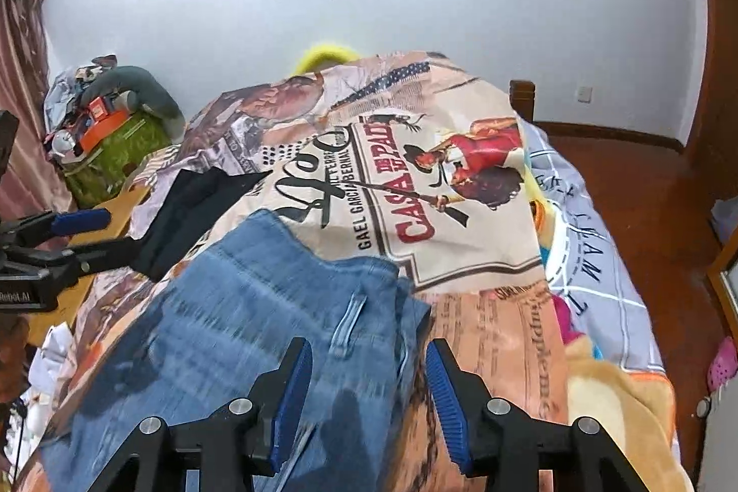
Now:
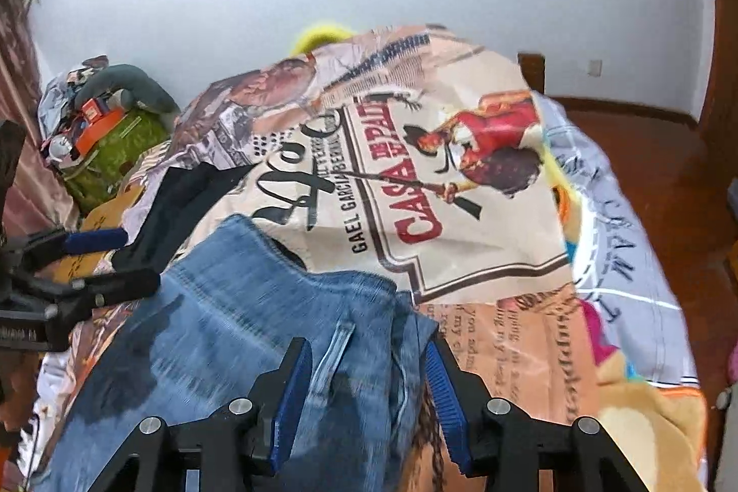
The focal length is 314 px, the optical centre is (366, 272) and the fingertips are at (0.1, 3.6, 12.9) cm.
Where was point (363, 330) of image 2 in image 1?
[374, 299]
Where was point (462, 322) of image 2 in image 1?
[450, 308]
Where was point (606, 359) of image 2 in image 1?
[573, 341]
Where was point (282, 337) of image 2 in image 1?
[308, 305]
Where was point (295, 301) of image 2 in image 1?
[315, 280]
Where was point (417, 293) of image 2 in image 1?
[412, 284]
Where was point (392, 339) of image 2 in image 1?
[395, 312]
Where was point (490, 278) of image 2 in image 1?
[474, 273]
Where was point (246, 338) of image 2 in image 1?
[280, 302]
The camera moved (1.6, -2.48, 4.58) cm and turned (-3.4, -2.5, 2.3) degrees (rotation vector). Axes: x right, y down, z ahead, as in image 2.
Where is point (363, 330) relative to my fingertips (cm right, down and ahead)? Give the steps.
Same point in image 1: (374, 299)
Lens distortion: small
With the camera's turn undone = (374, 299) rotated by (3.4, 2.5, -2.3) degrees = (388, 280)
Shift in y = 280 - 330 = -50 px
Pixels from centre = 280 - 272 = 8 px
Depth = (focal length * move down - pixels from centre * move ahead) / shift = (314 * (-2.48) - 8 * 4.58) / (-50) = (-778.72 - 36.64) / (-50) = -815.36 / (-50) = 16.3 cm
Right of the camera = (x - centre x) * depth / focal length = (363 - 366) * 16.3 / 314 = -0.2 cm
Down from the camera = (y - centre y) * depth / focal length = (330 - 272) * 16.3 / 314 = 3.0 cm
From the fingertips = (right, down, depth) - fingertips = (-0.2, 3.0, 16.3) - (0.1, 3.6, 12.9) = (-0.3, -0.6, 3.4) cm
Between the fingers? no
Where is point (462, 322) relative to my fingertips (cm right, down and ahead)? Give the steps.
Same point in image 1: (450, 308)
Lens distortion: small
With the camera's turn undone = (450, 308) rotated by (3.4, 2.5, -2.3) degrees = (465, 286)
Shift in y = 286 - 322 = -36 px
Pixels from centre = 286 - 272 = 14 px
Depth = (focal length * move down - pixels from centre * move ahead) / shift = (314 * (-2.48) - 14 * 4.58) / (-36) = (-778.72 - 64.12) / (-36) = -842.84 / (-36) = 23.4 cm
Right of the camera ~ 7.4 cm
Down from the camera ~ 3.9 cm
From the fingertips = (right, down, depth) - fingertips = (7.4, 3.9, 23.4) - (0.1, 3.6, 12.9) = (7.3, 0.3, 10.5) cm
Between the fingers? no
